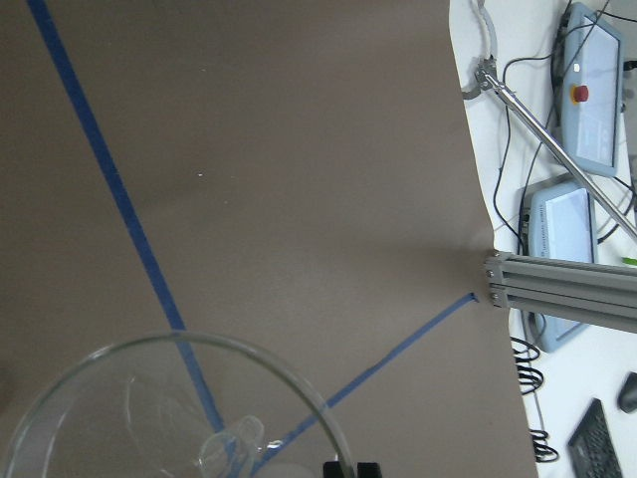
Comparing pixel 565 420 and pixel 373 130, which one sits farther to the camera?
pixel 565 420

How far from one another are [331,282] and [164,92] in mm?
221

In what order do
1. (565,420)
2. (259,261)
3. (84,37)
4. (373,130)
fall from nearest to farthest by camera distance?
(84,37) → (259,261) → (373,130) → (565,420)

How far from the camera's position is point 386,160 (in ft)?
1.560

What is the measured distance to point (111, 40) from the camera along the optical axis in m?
0.317

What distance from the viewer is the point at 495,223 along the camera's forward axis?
75.9 centimetres

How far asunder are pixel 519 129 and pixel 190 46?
608 mm

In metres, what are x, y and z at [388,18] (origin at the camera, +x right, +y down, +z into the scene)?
(0.070, -0.223, 0.463)

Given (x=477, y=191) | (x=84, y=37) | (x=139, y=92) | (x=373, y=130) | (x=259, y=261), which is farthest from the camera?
(x=477, y=191)

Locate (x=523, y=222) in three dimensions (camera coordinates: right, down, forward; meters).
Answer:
(0.348, -0.033, 0.790)

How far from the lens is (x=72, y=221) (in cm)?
31.0

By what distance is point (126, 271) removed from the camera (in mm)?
333

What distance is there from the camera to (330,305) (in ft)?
1.461

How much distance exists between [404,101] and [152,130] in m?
0.264

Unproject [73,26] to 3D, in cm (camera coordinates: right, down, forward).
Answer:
(-16.1, -14.1, 30.3)

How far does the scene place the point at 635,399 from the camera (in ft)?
3.548

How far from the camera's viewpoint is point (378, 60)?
18.09 inches

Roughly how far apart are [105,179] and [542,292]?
0.461 metres

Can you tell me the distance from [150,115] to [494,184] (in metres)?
0.577

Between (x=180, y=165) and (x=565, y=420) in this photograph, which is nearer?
(x=180, y=165)

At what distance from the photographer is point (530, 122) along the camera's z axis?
74.7cm

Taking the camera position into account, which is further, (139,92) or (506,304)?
(506,304)

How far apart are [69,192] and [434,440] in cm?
46.9
